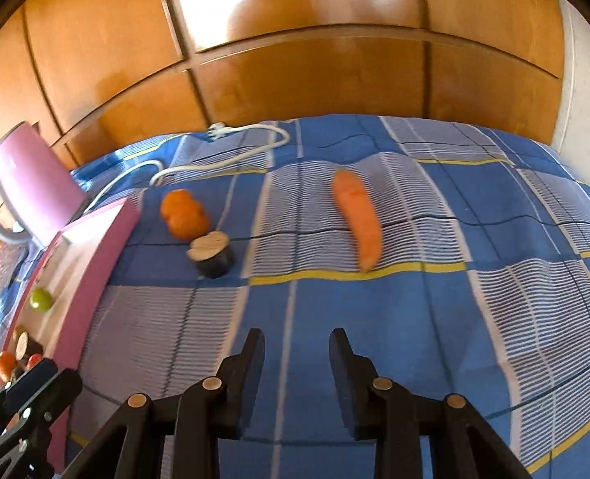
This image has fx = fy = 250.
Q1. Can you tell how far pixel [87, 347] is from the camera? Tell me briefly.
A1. It's about 0.151 m away.

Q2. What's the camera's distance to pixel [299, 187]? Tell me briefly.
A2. That's 0.251 m.

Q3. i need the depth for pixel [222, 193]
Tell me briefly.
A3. Roughly 0.268 m.

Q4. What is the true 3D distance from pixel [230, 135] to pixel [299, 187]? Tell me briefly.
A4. It's about 0.228 m.

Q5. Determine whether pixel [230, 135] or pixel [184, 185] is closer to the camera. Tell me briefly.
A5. Pixel [184, 185] is in front.

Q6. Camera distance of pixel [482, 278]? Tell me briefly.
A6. 0.145 m or so.

